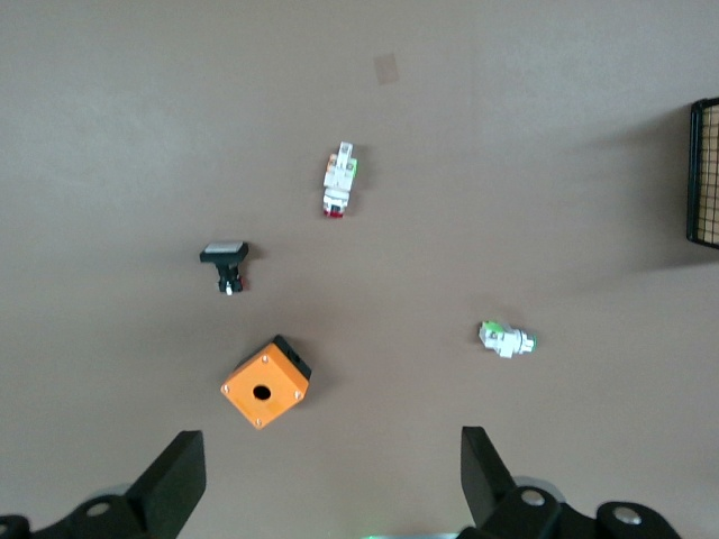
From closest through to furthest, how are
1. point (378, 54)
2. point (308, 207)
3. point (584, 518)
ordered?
point (584, 518)
point (378, 54)
point (308, 207)

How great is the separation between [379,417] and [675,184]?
0.46 metres

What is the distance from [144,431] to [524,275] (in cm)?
56.3

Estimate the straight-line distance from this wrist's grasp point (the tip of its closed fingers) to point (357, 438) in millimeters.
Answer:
471

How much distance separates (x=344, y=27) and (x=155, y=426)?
0.57 metres

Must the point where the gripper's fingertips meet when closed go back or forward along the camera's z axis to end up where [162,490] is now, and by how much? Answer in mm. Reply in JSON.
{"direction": "back", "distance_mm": 46}

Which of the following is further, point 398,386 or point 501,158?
point 398,386

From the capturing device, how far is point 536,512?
0.324 feet

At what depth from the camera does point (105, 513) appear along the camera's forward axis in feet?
0.33

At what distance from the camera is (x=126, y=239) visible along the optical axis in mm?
544

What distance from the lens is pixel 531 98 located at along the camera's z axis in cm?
48.0

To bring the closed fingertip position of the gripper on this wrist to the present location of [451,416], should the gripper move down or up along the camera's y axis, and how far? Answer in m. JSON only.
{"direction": "down", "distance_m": 0.130}

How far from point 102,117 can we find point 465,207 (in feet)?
1.44

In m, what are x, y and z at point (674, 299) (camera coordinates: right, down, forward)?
(0.385, 0.031, 0.533)

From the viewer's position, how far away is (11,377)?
1.977 ft

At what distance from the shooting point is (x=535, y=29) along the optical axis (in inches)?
18.18

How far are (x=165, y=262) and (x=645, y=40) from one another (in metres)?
0.60

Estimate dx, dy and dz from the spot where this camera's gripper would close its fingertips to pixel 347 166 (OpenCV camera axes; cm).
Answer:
(-0.7, -18.1, 31.5)

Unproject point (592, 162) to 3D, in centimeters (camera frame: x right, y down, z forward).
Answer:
(26.3, -12.9, 49.5)

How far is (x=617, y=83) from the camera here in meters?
0.47

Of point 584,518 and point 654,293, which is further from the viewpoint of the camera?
point 654,293

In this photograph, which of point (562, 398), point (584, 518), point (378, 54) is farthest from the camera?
point (562, 398)

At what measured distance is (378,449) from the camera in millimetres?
608

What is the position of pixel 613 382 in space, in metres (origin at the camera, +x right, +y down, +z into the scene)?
(0.328, 0.141, 0.566)

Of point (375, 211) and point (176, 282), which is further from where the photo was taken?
point (176, 282)

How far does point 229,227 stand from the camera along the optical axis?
0.53 meters

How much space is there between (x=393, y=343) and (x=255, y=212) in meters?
0.24
